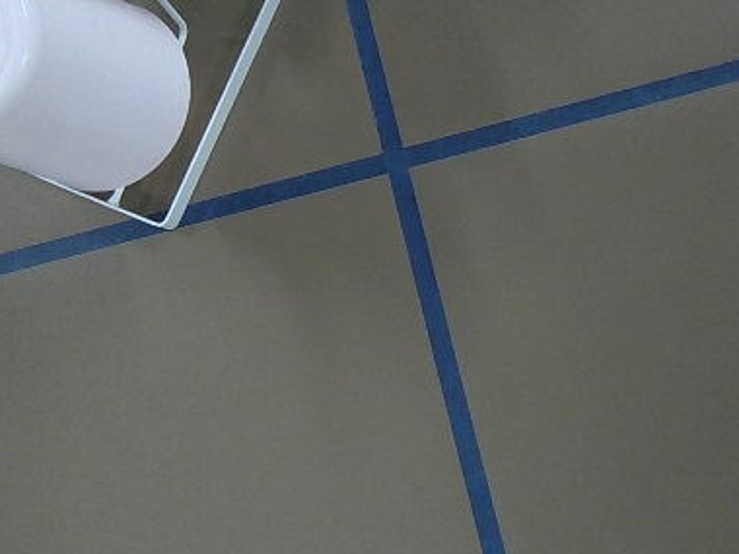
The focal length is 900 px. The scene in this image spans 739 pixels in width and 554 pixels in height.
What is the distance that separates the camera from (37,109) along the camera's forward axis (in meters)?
0.290

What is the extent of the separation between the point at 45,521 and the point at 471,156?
26.2cm

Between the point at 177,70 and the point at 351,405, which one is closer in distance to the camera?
the point at 177,70

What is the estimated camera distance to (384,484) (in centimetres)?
41.8

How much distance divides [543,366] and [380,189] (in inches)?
4.40

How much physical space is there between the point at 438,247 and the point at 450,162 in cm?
4.1

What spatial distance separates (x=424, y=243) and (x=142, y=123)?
146 mm

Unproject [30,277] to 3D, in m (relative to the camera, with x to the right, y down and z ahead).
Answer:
(-0.162, 0.000, 0.448)

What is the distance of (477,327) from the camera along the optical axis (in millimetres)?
415

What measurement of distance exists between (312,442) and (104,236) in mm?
140

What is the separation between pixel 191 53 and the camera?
441 mm

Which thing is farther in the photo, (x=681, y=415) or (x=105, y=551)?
(x=105, y=551)

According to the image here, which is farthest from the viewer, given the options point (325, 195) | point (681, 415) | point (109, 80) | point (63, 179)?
point (325, 195)

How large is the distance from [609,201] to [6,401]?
0.981ft

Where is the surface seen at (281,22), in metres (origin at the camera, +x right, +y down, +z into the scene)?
(-0.043, -0.123, 0.437)

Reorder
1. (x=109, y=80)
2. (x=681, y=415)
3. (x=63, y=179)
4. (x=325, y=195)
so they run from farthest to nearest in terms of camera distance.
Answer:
(x=325, y=195)
(x=681, y=415)
(x=63, y=179)
(x=109, y=80)

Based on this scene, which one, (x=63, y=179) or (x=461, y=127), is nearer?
(x=63, y=179)

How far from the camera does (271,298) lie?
43.0 centimetres

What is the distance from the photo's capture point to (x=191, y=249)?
17.21 inches

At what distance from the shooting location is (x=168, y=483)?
432 mm

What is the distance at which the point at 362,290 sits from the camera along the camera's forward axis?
42.4 centimetres

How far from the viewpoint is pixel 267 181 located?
0.434 meters

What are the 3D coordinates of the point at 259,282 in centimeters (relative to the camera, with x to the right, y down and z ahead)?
(-5.1, 0.3, 43.1)
